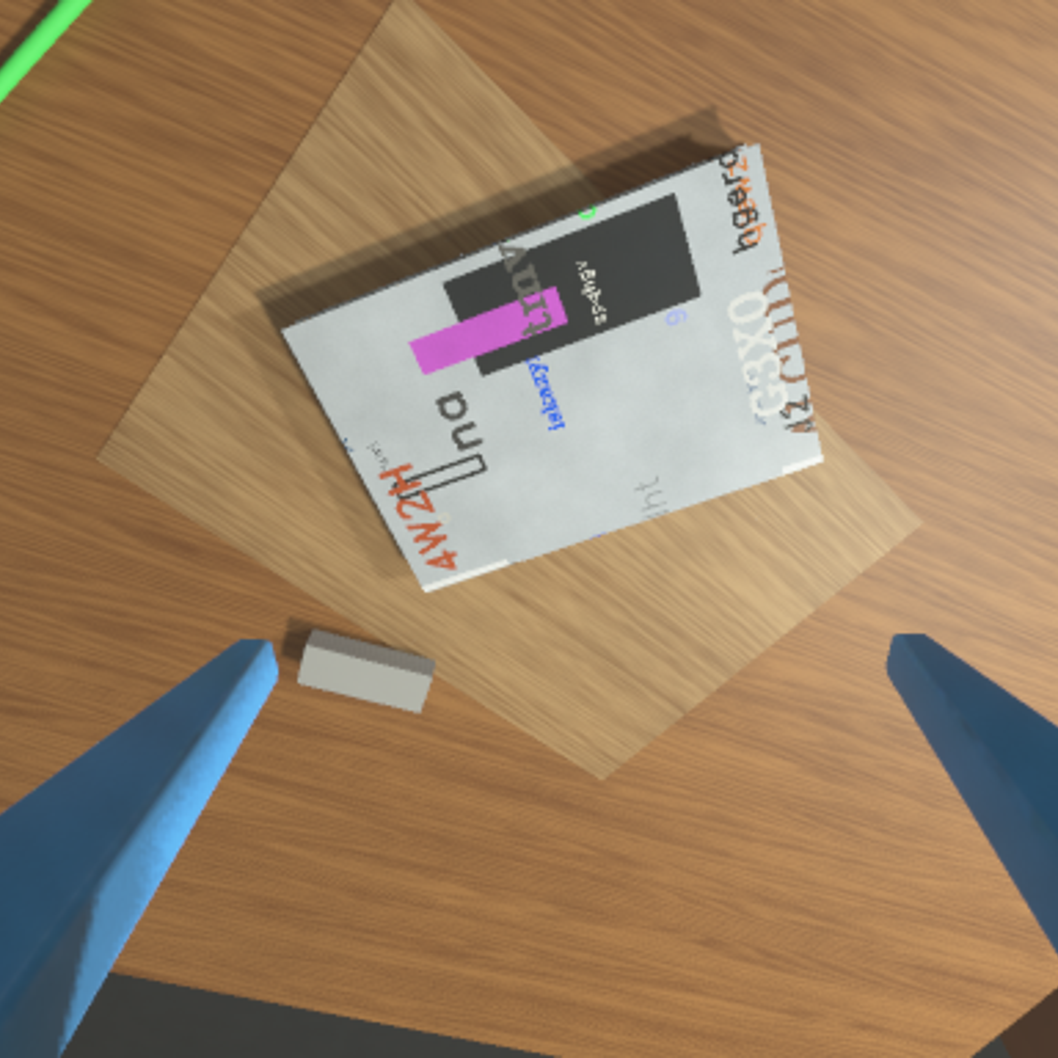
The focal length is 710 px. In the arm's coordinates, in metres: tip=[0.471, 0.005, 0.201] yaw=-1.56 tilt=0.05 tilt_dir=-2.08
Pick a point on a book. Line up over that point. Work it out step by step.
Book: pixel (571, 373)
Where the gripper would land: (558, 353)
Error right in the image: about 0.005 m
Error up in the image: about -0.007 m
Image right, in the arm's axes = (cos(yaw), sin(yaw)) = (cos(-1.56), sin(-1.56)) = (0.011, -1.000)
Image up, in the arm's axes = (-sin(yaw), cos(yaw)) = (1.000, 0.011)
Move = error right * image right + error up * image up = 0.005 * (0.011, -1.000) + (-0.007) * (1.000, 0.011) = (-0.007, -0.005) m
New position = tip + move = (0.471, 0.005) + (-0.007, -0.005) = (0.464, 0.000) m
Length of the move = sqrt((-0.007)^2 + (-0.005)^2) = 0.009 m
Already lined up (within 0.02 m)? 0.009 < 0.02, so yes
